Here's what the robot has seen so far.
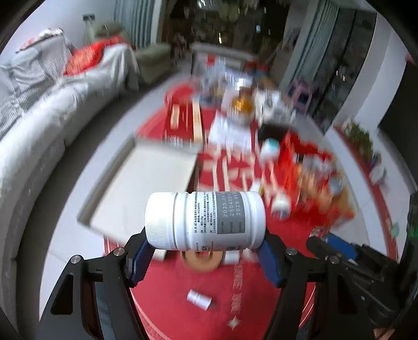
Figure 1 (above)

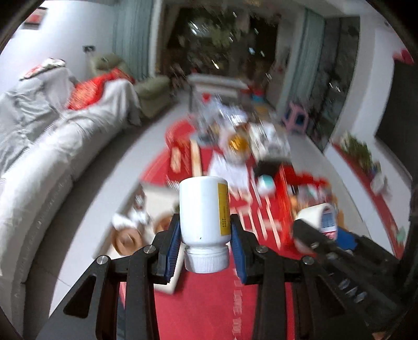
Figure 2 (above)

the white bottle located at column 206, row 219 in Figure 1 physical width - 35 millimetres
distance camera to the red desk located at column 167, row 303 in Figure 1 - 230 millimetres
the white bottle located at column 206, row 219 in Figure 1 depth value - 83 millimetres
